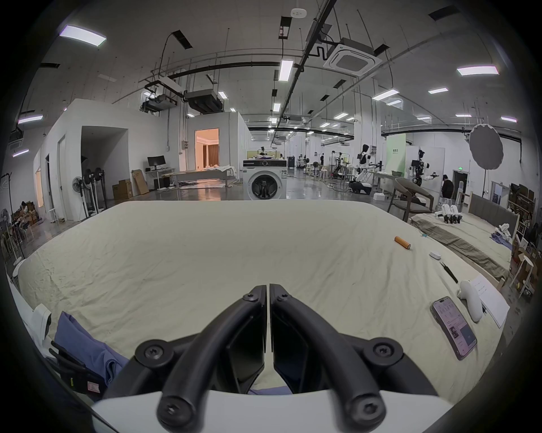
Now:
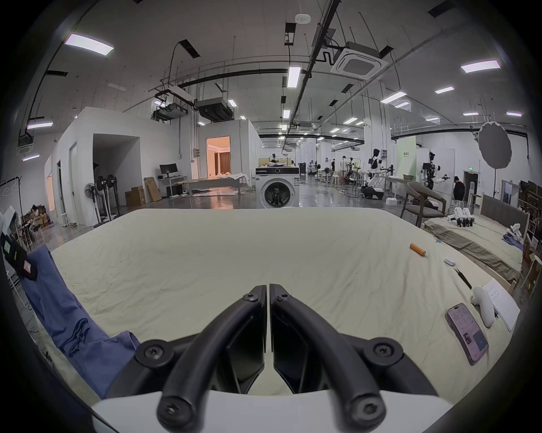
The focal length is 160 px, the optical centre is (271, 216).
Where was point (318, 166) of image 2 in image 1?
[306, 160]
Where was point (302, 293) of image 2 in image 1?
[283, 282]
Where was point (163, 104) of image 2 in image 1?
[152, 95]
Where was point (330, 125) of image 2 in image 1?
[321, 119]
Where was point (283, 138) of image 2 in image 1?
[272, 131]
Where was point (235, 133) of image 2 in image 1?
[224, 125]
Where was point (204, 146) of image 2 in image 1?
[192, 138]
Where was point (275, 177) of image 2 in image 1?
[263, 169]
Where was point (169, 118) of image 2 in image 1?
[158, 109]
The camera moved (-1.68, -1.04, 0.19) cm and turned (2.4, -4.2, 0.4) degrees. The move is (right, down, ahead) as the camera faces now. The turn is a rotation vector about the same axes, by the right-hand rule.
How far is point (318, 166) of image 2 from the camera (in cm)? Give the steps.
In image 1: (306, 160)
Lens distortion: small
Corrected for the turn = (306, 160) rotated by (-2.4, 4.2, -0.4) degrees = (318, 166)
Parallax in x = 318 - 318 = 0 px, too small to triangulate
Estimated depth ≈ 746.4 cm
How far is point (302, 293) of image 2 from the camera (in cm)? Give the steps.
In image 1: (283, 282)
Lens distortion: too large to triangulate
Estimated depth ≈ 32.8 cm
